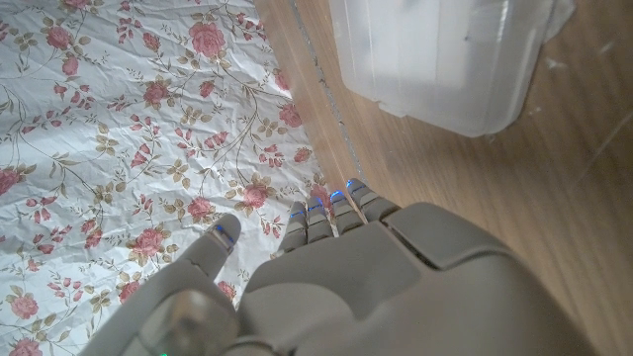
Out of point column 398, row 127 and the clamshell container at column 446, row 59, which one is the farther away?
point column 398, row 127
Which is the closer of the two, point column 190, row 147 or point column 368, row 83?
point column 368, row 83
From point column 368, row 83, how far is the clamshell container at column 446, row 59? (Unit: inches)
about 2.8 inches
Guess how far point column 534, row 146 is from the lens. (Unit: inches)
about 3.6 inches
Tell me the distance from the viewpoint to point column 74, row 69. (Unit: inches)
about 20.1 inches
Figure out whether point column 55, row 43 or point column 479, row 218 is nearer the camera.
point column 479, row 218
